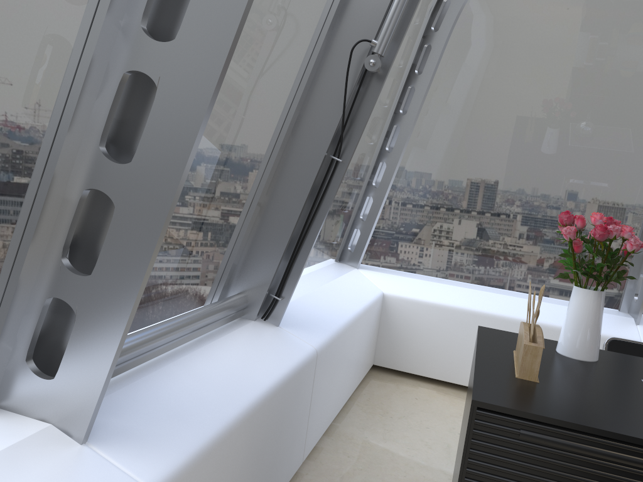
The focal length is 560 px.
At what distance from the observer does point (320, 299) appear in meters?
3.40

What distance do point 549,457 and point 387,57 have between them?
1.70m

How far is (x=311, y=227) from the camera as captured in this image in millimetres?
2606

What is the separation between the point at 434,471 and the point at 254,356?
4.28ft

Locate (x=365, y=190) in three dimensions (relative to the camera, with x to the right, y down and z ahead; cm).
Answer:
(36, -41, 455)

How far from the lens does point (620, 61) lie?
3698 millimetres

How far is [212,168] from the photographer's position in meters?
2.05

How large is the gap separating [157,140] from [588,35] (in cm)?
344

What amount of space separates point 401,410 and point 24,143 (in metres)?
3.02

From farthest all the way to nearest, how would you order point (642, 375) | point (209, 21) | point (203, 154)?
point (642, 375), point (203, 154), point (209, 21)

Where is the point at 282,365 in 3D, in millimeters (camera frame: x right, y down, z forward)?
(-161, 521, 2326)

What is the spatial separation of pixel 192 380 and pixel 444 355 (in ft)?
8.74

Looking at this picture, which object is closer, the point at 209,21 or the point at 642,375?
the point at 209,21

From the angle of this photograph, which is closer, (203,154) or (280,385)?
(203,154)

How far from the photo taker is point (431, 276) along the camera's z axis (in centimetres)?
468

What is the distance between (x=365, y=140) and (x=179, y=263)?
2103 mm

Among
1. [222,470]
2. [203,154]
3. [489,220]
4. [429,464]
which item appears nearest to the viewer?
[222,470]

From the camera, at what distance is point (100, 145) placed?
4.35ft

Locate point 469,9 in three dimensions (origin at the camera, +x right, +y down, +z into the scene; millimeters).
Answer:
(1030, -1617, 3880)

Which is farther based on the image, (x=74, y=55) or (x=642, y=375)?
(x=642, y=375)

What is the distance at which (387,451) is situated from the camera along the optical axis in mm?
3072

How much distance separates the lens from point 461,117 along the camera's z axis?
4.16m

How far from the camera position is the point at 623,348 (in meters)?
2.72
